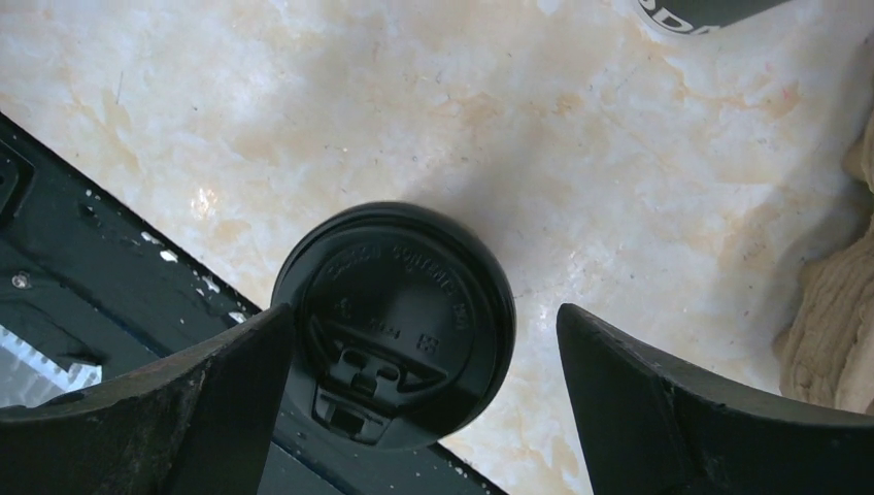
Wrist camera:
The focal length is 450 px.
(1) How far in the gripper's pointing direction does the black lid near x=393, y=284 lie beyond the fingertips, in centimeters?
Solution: 0.7 cm
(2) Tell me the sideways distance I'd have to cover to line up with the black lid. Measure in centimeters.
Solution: 1.1 cm left
